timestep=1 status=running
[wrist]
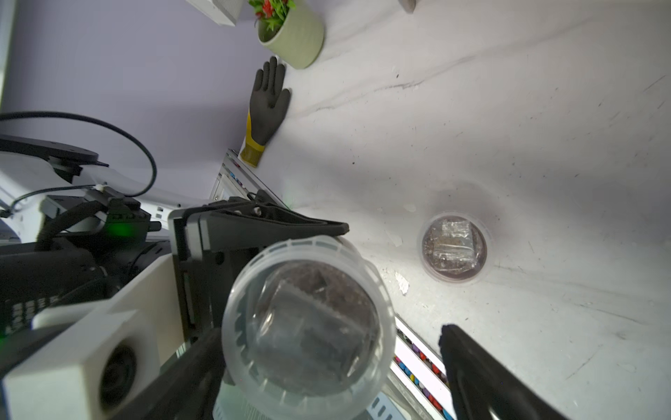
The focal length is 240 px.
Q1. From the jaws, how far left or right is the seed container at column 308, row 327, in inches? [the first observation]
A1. left: 0.4 inches

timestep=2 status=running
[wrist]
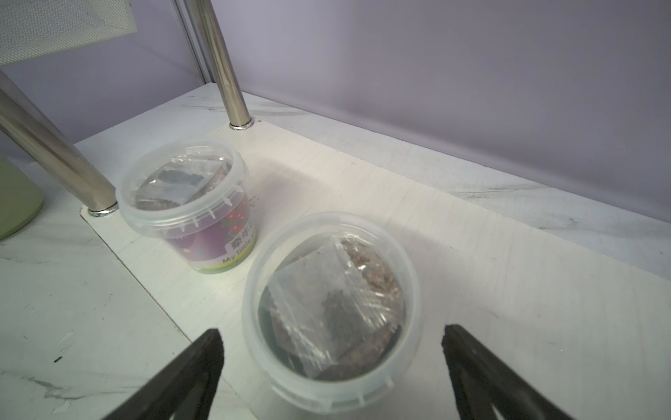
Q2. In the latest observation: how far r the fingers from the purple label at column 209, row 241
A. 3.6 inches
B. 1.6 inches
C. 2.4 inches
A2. A

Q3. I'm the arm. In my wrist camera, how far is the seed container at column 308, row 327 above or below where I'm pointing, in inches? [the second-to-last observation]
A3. up: 0.1 inches

